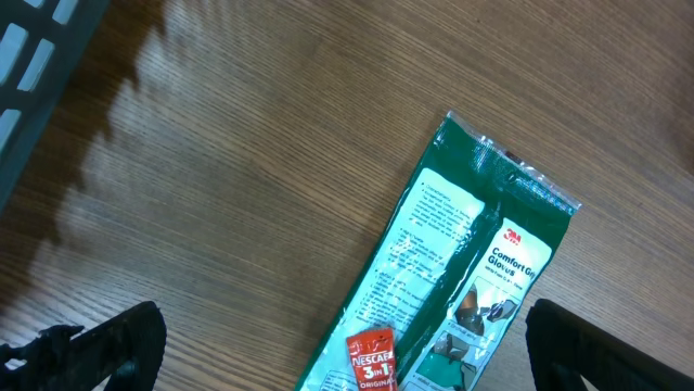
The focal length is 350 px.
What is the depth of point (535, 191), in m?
0.268
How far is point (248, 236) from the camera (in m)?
0.242
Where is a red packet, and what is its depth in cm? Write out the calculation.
Location: (370, 345)
Opposite edges: (352, 362), (394, 359)
Span in the image = √((394 − 352)² + (362 − 359)²) = 42 px
True span ≈ 3.0 cm
Distance = focal length × true span / span in the image = 350 × 3.0 / 42 = 25.0 cm
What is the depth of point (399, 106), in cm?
25.2
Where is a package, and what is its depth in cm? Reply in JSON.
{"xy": [466, 249], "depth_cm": 25.3}
